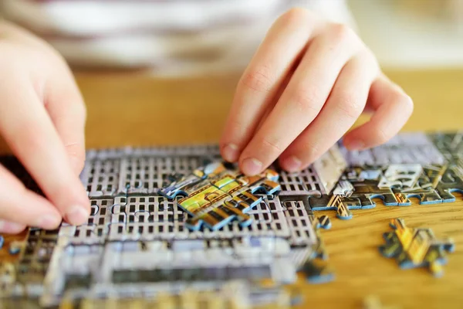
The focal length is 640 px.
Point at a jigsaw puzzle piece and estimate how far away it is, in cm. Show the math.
Location: (416, 247)
Edge pixels: (383, 236), (445, 258)
Size in the image = √((445 − 383)² + (258 − 236)²) = 66 px
Physical size ≈ 2.4 cm
Depth = focal length × physical size / size in the image = 640 × 2.4 / 66 = 23.3 cm
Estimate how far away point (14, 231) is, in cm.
23.7
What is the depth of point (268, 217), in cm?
24.4
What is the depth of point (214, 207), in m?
0.245
